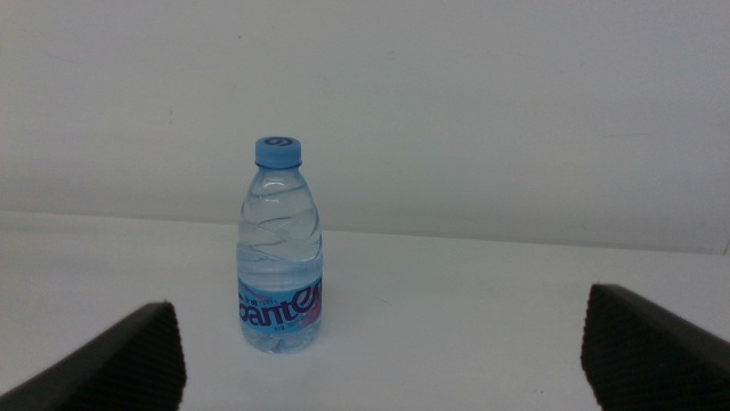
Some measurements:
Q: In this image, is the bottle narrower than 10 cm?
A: Yes
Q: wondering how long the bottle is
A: Around 16.5 cm
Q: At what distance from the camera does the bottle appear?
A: Around 36.3 cm
